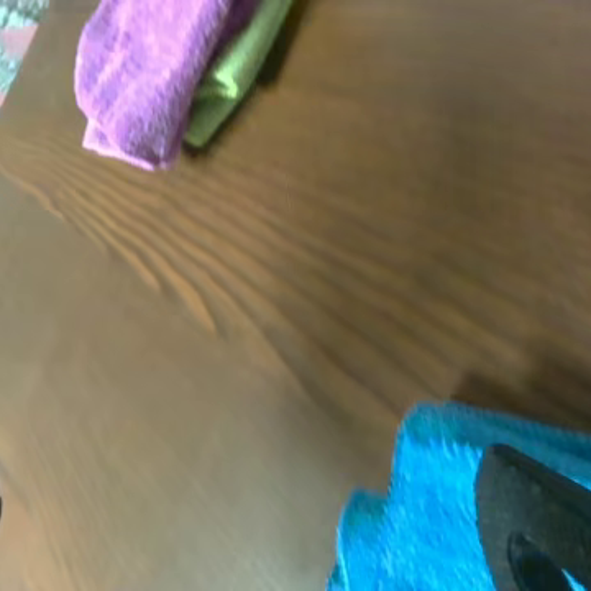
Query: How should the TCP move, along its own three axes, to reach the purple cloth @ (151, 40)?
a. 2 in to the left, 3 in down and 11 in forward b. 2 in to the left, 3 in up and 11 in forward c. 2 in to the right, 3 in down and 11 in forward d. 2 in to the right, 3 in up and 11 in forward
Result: b.
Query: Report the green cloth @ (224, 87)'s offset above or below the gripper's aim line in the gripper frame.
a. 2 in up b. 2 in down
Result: a.
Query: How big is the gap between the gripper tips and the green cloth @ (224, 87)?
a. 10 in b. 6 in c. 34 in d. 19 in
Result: a.
